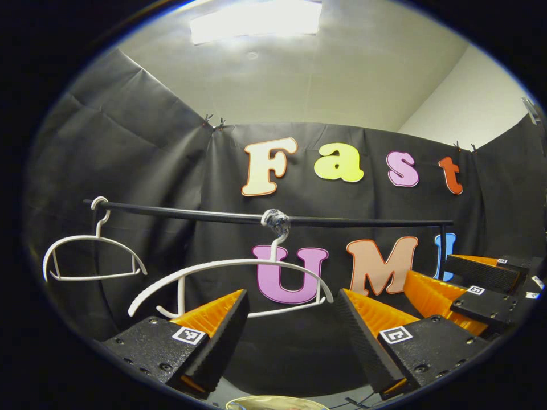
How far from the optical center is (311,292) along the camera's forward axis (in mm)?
588

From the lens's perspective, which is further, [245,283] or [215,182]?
[215,182]

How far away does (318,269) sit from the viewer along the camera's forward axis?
1.962 ft

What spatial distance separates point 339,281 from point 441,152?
1113 millimetres

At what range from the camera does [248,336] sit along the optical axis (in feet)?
1.761

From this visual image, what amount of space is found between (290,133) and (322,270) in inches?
29.17

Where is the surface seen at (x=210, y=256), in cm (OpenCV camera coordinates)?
(-27.2, 24.6, 71.5)

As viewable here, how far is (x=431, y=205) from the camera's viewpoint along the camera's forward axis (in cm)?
66.6

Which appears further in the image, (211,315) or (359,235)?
(359,235)

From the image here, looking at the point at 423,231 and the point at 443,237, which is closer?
the point at 443,237

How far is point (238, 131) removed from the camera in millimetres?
945

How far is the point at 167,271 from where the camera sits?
0.618 m

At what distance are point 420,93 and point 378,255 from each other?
2.237 m

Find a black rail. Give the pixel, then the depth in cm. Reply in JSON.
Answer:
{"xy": [363, 222], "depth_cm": 28.1}

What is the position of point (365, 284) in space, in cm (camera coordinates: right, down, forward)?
(33.1, 33.7, 54.9)

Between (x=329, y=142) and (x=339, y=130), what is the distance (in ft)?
0.385

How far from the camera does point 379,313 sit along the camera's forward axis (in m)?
0.091

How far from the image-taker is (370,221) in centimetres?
28.2
